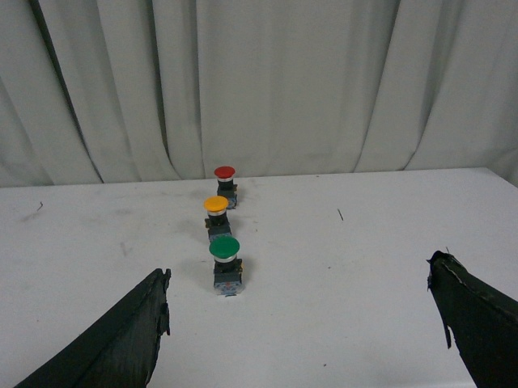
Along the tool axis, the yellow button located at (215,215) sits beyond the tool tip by 33 cm.
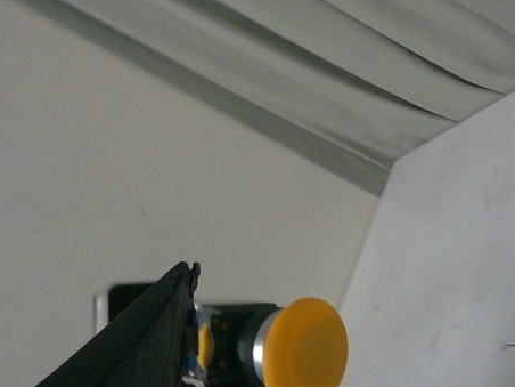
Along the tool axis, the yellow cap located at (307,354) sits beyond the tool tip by 2 cm.
